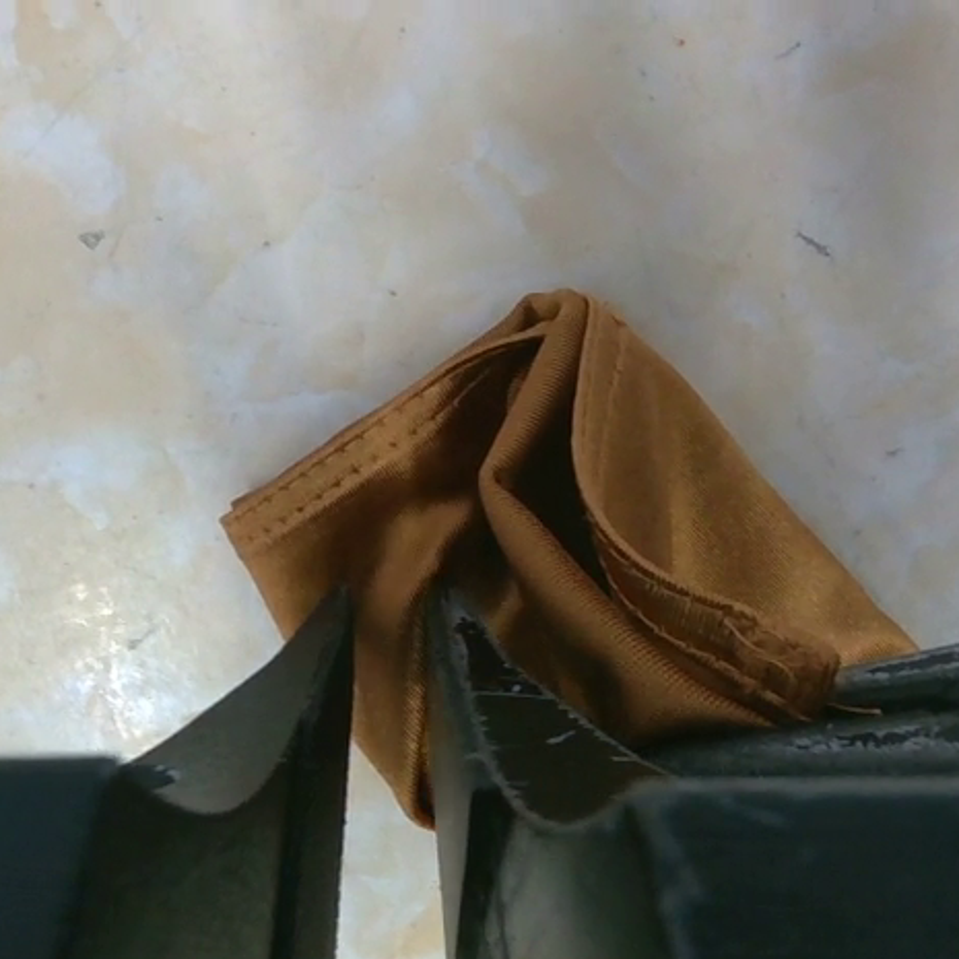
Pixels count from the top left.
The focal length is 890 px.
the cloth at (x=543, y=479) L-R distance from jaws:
0.8 inches right
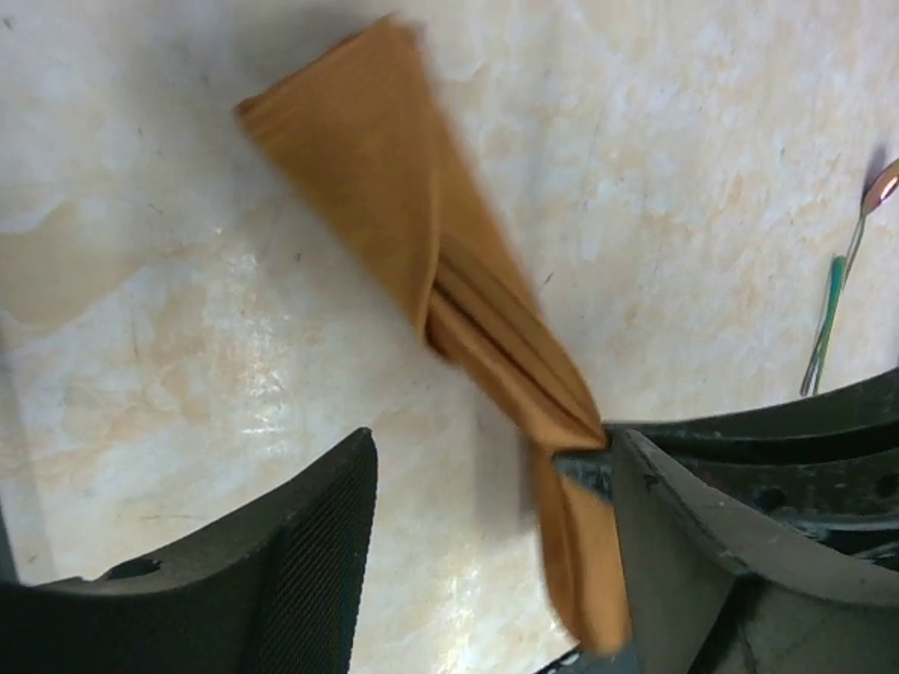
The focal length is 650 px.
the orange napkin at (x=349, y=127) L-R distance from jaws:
1.7 inches left
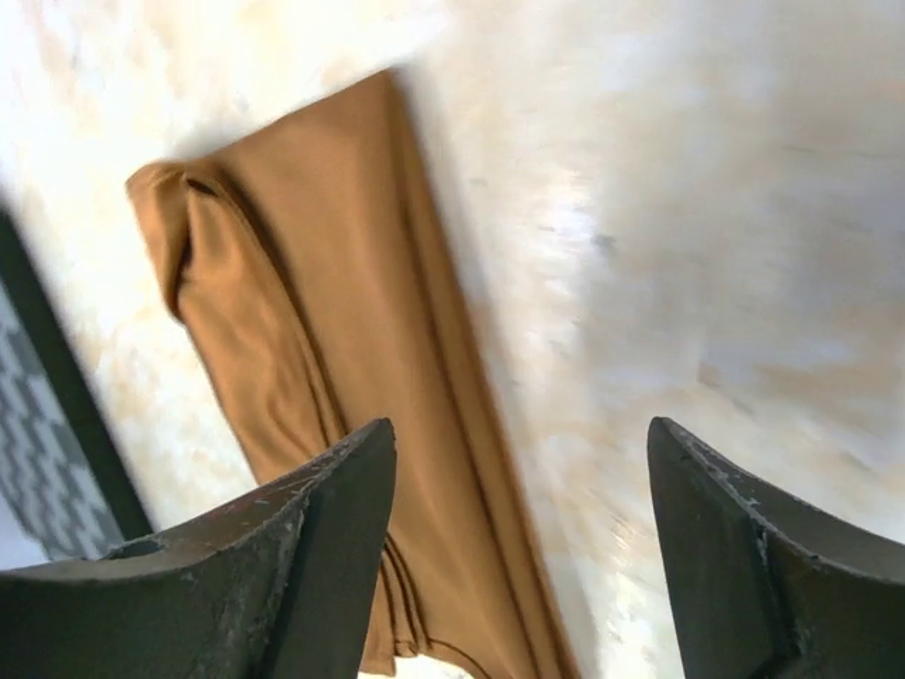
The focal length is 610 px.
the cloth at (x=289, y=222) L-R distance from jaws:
3.4 inches left
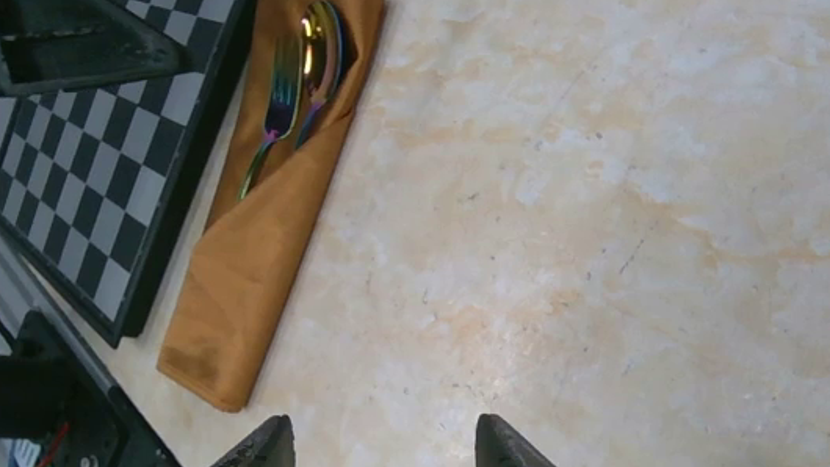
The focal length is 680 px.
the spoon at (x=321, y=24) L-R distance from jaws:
1.6 inches left
